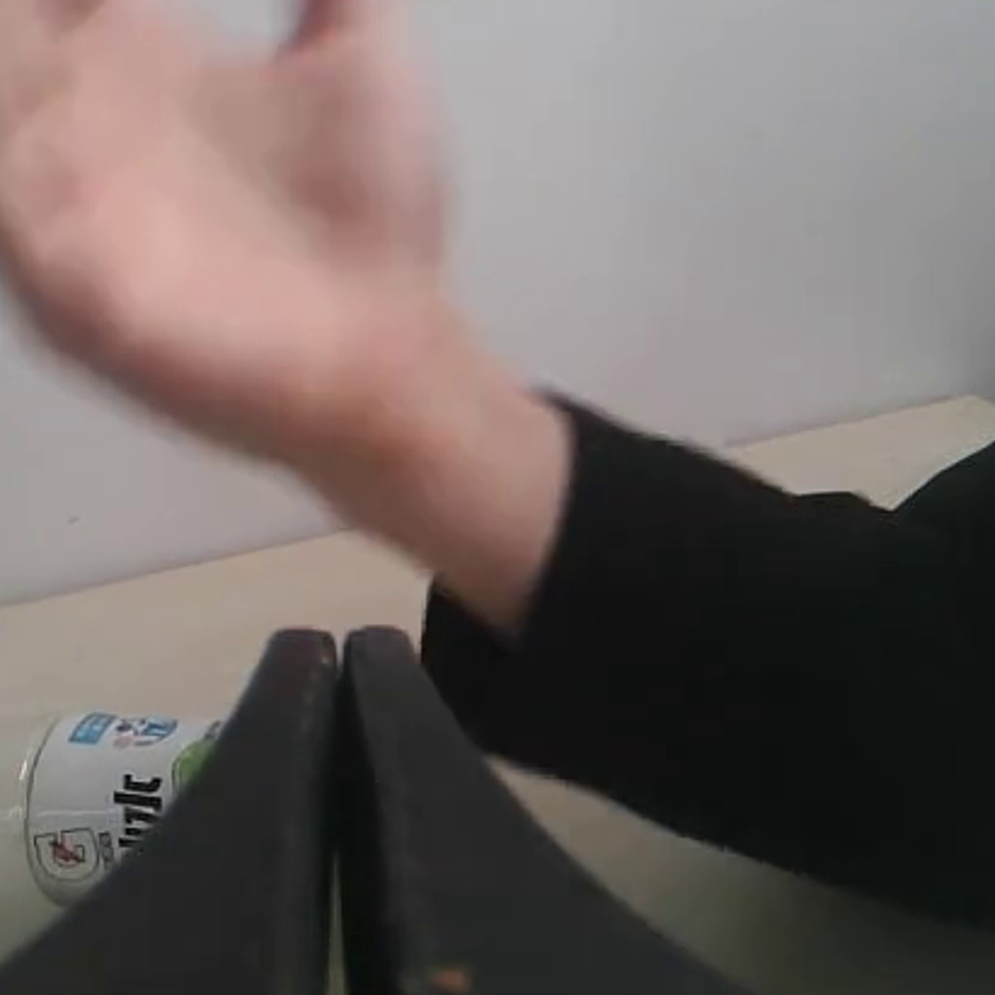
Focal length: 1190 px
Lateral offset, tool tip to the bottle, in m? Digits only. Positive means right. -0.100
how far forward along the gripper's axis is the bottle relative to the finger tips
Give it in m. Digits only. 0.239
